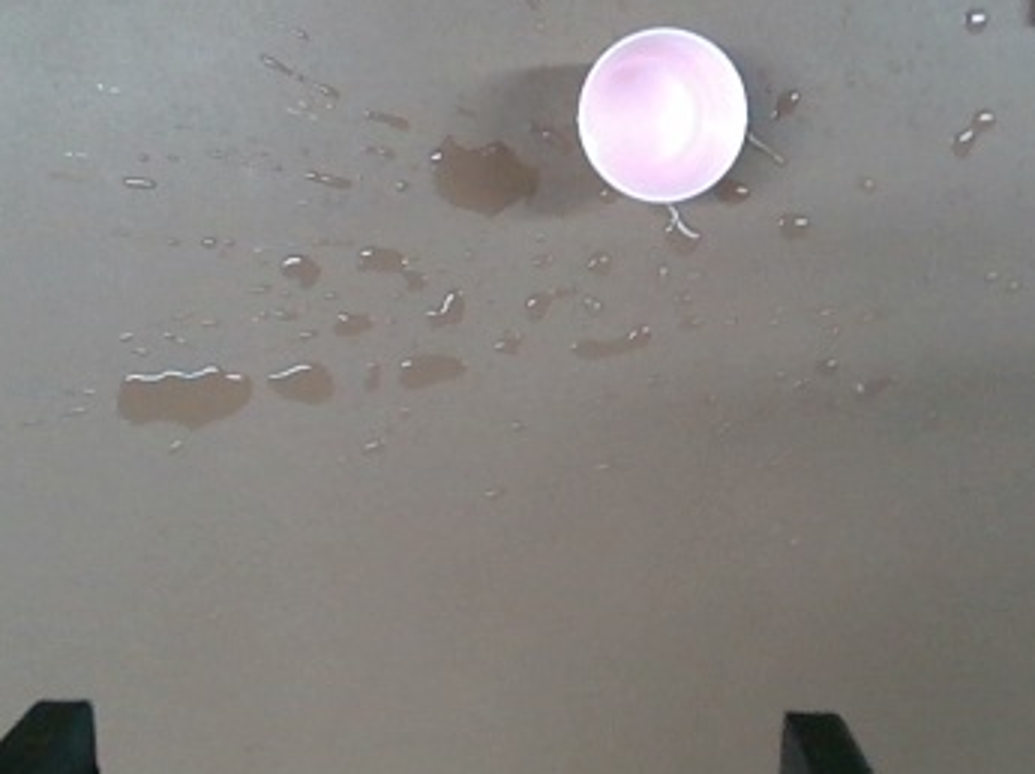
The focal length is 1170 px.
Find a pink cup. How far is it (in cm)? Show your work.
Pixel: (661, 106)
Opposite edges: (663, 28), (663, 202)
Size in the image = 202 - 28 = 174 px
Real size: about 8.5 cm
Depth = focal length * real size / size in the image = 1170 * 8.5 / 174 = 57.2 cm
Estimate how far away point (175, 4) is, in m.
0.592
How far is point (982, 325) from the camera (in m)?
0.634
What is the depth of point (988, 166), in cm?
61.8
